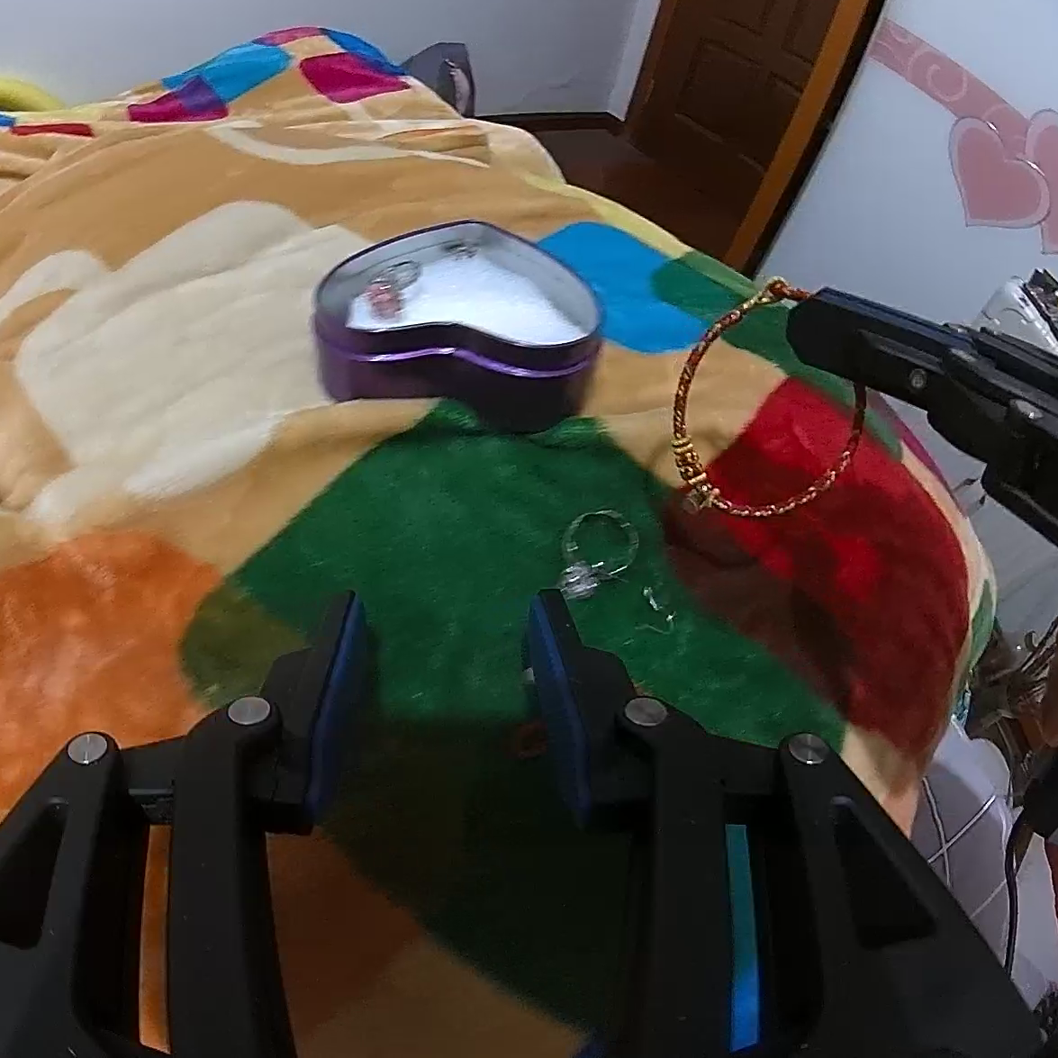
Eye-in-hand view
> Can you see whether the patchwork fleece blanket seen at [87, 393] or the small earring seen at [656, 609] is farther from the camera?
patchwork fleece blanket
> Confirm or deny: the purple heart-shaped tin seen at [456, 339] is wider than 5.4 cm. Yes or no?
Yes.
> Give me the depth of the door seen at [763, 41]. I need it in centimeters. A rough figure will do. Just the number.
112
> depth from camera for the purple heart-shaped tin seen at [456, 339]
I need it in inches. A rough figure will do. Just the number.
7
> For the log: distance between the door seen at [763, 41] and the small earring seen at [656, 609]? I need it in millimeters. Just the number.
1915
